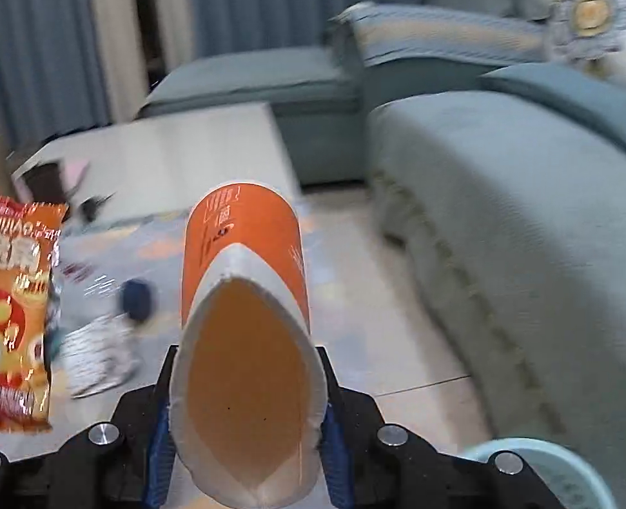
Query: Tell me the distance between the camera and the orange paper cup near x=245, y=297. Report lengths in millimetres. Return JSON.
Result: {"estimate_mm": 78}
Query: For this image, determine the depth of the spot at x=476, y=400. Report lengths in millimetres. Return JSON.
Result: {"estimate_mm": 710}
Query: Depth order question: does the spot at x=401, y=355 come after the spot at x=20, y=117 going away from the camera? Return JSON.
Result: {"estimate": false}
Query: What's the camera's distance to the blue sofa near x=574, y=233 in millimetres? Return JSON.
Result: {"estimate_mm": 445}
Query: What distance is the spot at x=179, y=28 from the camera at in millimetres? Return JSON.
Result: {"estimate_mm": 1899}
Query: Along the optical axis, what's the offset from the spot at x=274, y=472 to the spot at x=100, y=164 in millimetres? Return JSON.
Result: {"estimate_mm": 678}
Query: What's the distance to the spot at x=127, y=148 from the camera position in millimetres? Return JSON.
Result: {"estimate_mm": 841}
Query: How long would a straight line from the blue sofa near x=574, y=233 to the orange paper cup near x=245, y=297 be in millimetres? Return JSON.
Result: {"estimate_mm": 517}
